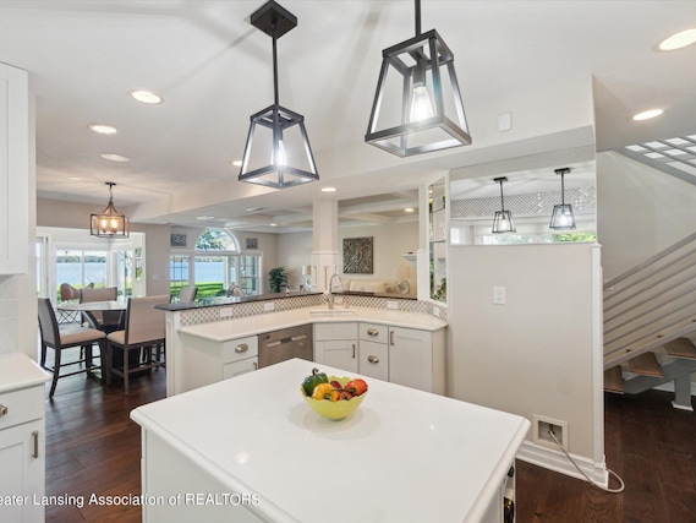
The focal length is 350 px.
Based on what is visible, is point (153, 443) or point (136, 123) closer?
point (153, 443)

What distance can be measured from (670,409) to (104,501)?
464 centimetres

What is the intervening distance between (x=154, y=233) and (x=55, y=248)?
3.24 metres

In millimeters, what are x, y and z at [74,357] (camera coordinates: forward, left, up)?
(5018, 4095, -1425)

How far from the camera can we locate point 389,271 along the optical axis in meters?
8.43

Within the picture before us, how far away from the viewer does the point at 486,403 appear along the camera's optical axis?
266cm

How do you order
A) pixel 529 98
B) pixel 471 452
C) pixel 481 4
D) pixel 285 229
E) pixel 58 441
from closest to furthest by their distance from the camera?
pixel 471 452 < pixel 481 4 < pixel 529 98 < pixel 58 441 < pixel 285 229

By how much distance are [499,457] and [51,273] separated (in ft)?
32.4

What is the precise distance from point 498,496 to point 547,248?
1813 mm

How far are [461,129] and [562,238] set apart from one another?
1613mm

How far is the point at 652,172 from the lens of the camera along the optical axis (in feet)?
12.8

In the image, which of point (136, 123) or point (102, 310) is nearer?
point (136, 123)

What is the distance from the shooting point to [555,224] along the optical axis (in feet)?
7.73

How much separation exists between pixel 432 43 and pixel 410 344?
7.51 feet

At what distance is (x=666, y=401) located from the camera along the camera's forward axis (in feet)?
11.8

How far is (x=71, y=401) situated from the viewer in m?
3.37

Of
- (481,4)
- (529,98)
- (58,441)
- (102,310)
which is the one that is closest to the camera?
(481,4)

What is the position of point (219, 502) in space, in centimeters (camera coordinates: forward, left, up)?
(92, 34, -64)

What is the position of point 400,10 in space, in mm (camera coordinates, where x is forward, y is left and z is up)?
(1388, -204, 987)

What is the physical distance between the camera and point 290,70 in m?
1.81

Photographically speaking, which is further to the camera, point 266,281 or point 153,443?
point 266,281

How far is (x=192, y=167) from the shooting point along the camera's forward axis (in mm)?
3601

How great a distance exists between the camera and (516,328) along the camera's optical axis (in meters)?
2.52
